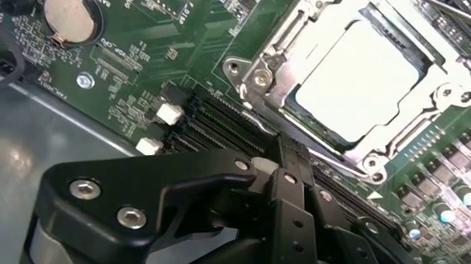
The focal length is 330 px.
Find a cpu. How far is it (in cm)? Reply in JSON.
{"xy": [359, 79], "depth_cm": 14.3}
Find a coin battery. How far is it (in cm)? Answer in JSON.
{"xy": [67, 14], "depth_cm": 13.3}
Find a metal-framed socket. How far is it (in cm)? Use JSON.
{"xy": [264, 76], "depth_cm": 14.6}
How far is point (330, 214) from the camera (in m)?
0.117
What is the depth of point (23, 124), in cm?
15.4
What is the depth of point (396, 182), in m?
0.179
